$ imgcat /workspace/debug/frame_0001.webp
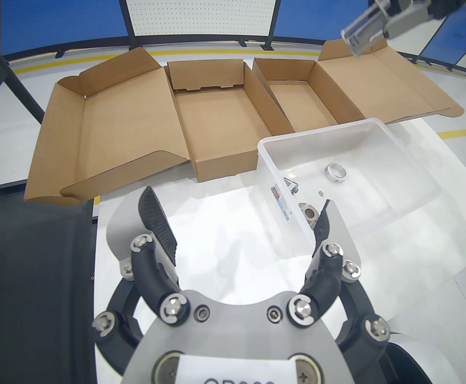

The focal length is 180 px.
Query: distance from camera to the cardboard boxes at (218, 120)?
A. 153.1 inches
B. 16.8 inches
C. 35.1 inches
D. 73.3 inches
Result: B
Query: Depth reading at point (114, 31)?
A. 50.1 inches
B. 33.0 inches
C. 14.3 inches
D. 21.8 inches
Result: A
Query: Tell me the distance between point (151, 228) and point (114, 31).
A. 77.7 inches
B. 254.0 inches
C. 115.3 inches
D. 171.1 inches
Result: A
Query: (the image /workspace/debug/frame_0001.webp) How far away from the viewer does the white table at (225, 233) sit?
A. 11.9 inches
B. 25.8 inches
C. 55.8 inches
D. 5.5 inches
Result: A
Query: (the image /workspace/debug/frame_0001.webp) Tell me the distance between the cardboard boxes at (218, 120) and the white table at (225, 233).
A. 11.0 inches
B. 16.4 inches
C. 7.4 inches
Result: A
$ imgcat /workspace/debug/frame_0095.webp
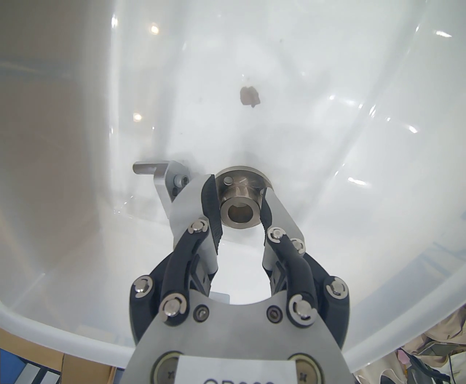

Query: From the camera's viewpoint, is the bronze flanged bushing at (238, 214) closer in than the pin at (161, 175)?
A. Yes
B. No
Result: B
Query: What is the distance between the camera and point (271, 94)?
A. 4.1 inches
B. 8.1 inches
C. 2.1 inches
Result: A
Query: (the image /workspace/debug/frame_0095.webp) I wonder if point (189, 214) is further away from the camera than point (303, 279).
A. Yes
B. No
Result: A
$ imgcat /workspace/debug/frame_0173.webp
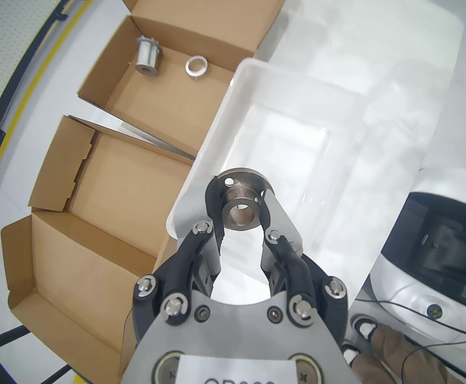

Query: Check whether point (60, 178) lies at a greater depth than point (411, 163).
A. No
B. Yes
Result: B
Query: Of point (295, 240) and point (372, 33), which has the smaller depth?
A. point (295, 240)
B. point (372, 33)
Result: A
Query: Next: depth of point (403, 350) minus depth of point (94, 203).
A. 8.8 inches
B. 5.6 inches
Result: A
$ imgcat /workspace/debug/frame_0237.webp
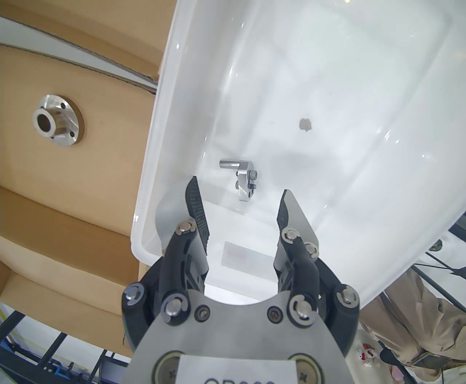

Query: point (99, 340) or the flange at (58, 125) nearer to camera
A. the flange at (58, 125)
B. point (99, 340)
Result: A
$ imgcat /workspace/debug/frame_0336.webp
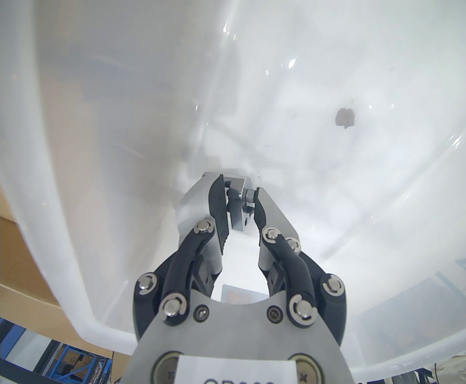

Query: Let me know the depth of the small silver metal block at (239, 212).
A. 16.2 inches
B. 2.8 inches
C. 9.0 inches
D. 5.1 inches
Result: D
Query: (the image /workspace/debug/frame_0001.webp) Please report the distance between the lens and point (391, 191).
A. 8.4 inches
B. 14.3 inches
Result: B
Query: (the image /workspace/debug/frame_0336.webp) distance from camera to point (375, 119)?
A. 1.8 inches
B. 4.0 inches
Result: B
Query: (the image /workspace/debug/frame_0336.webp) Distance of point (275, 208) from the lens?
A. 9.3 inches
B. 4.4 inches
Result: B
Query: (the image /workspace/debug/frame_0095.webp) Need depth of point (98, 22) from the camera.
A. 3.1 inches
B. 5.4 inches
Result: A
